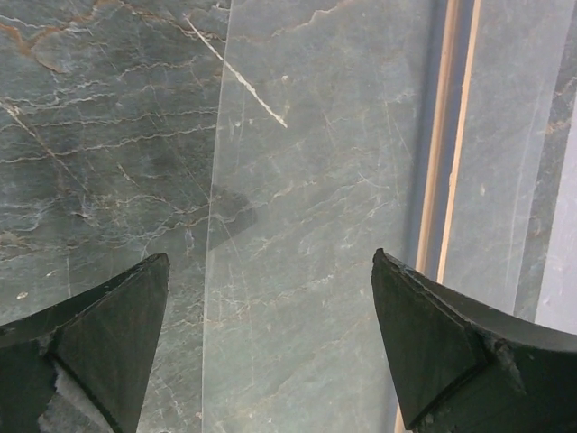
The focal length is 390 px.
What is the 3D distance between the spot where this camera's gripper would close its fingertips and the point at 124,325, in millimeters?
60

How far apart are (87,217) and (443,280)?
26.1 centimetres

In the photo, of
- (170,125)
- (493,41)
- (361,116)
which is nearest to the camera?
(170,125)

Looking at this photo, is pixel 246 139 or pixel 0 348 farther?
pixel 246 139

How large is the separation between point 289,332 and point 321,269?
0.041 meters

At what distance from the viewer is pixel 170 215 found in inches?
6.82

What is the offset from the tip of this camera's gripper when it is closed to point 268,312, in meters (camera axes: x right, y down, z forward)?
(-0.004, 0.036, 0.066)

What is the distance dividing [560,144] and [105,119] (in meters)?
0.417

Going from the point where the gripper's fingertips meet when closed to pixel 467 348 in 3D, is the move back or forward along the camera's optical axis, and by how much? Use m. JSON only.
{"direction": "back", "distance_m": 0.071}

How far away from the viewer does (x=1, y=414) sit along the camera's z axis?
0.059 meters

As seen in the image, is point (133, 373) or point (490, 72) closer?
point (133, 373)

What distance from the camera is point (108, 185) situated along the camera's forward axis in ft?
0.510

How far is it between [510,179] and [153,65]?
0.313m

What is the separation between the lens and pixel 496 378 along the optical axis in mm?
69

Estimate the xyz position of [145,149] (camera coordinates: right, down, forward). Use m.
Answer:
(-0.060, -0.028, 0.161)

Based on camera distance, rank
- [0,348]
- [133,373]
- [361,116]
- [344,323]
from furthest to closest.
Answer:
[344,323] → [361,116] → [133,373] → [0,348]

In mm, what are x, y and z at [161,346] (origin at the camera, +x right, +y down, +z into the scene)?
(-60, 62, 182)

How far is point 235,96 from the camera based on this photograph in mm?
181

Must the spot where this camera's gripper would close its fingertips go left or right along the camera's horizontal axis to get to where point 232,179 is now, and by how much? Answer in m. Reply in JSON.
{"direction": "left", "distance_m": 0.020}

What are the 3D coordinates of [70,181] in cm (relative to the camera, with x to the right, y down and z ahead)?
(-8.4, -1.3, 14.7)

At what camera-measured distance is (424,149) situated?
0.880ft

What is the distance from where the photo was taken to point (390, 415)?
1.000ft

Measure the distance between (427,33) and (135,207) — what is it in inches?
8.19

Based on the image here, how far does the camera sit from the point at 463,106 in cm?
28.6

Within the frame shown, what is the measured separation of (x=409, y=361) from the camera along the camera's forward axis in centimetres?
11.1

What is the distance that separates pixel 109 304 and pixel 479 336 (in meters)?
0.083

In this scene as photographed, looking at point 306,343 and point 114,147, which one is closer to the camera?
point 114,147
